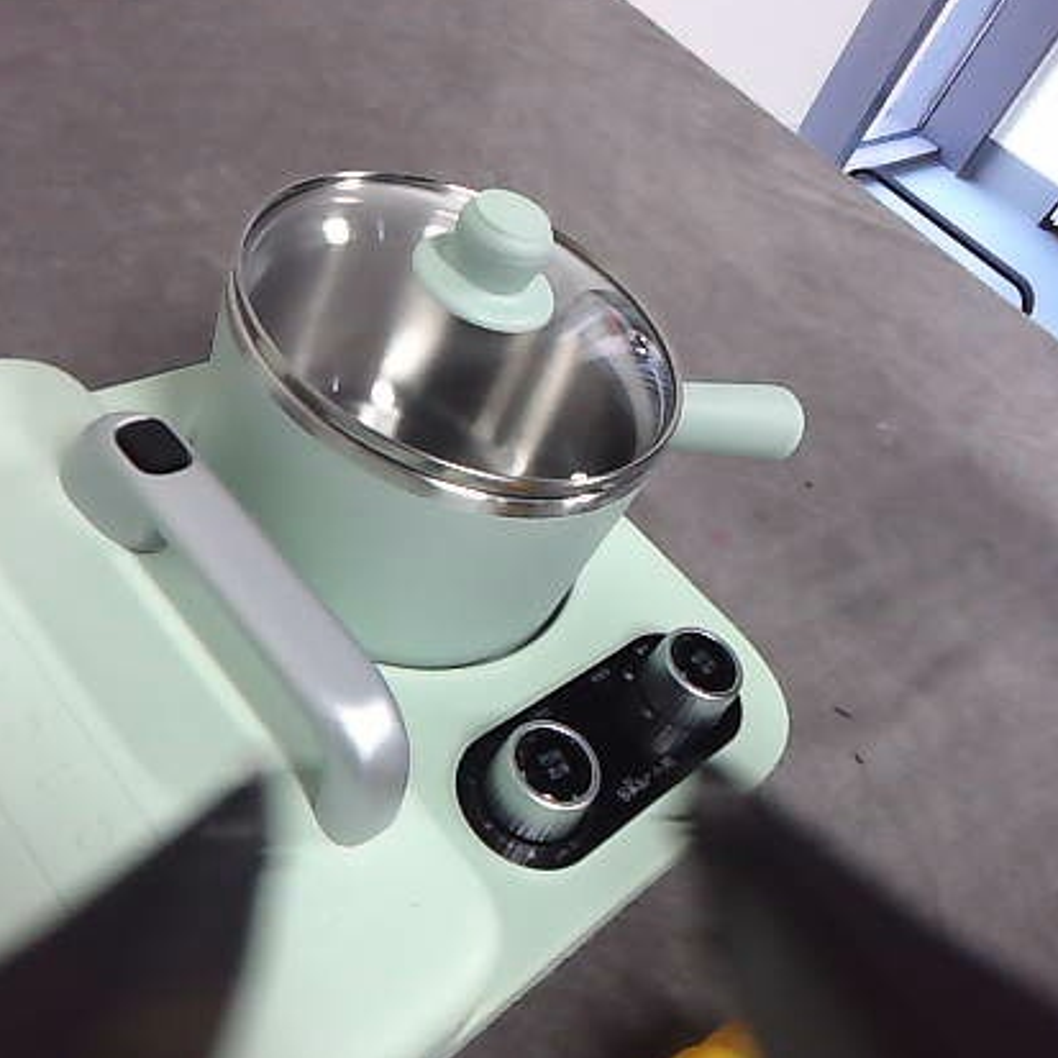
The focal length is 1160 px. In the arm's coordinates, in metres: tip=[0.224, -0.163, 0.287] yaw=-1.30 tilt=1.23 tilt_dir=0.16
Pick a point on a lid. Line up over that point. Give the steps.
Lid: at (503, 260)
Spot straight below the gripper: below the image
Error right in the image ≈ 0.026 m
Error up in the image ≈ 0.253 m
Image right, in the arm's axes = (cos(yaw), sin(yaw)) = (cos(-1.30), sin(-1.30)) = (0.267, -0.964)
Image up, in the arm's axes = (-sin(yaw), cos(yaw)) = (0.964, 0.267)
Move = error right × image right + error up × image up = 0.026 × (0.267, -0.964) + 0.253 × (0.964, 0.267) = (0.251, 0.042) m
Goal = tip + move = (0.224, -0.163) + (0.251, 0.042) = (0.475, -0.121) m
Distance to move = √(0.251² + 0.042²) = 0.254 m
Already lined up (within 0.02 m)? 0.254 ≥ 0.02, so no
